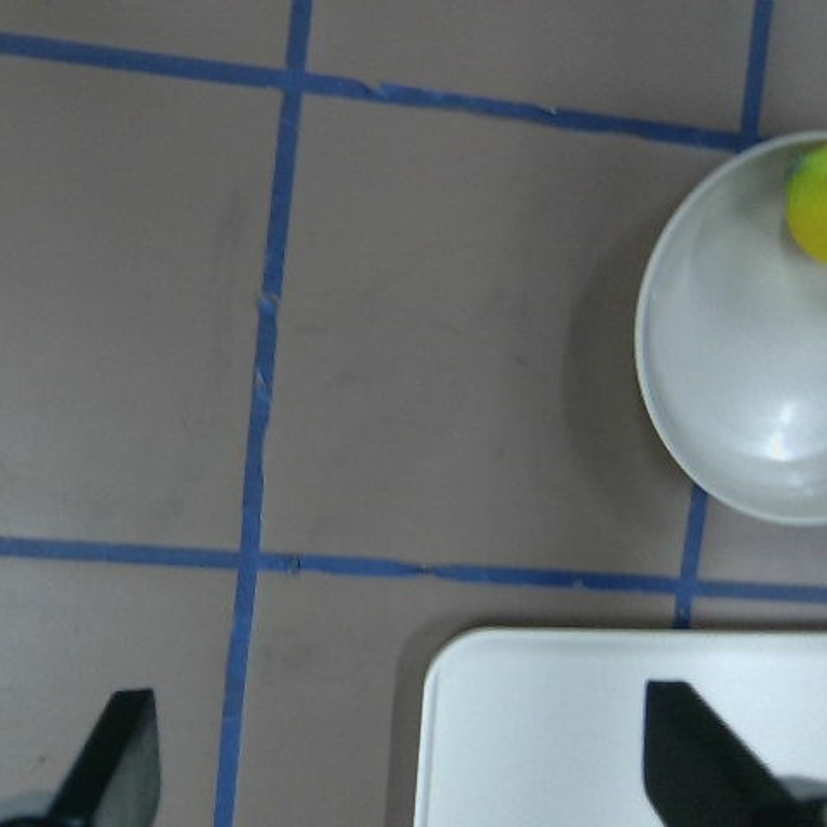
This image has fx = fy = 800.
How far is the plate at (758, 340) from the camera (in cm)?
39.8
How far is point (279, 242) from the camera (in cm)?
39.3
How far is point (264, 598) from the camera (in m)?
0.409
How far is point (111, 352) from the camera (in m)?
0.389
